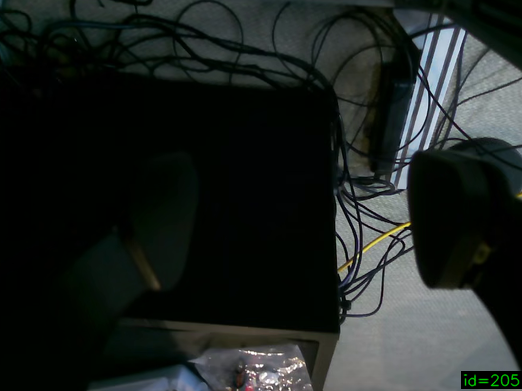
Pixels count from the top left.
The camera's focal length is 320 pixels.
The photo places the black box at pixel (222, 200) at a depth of 36.8 cm.
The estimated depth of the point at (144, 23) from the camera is 58.0 cm.
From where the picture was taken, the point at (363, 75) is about 55.0 cm away.
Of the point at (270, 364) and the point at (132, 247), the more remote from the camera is the point at (270, 364).
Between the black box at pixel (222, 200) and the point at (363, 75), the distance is 36.2 cm.
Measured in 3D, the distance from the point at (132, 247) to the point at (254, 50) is 55.7 cm.
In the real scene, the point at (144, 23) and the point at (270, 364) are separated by 56.9 cm, point to point.
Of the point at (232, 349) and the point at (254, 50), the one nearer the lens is the point at (232, 349).
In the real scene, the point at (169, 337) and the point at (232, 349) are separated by 5.2 cm, point to point.
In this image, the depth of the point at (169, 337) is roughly 27.6 cm.
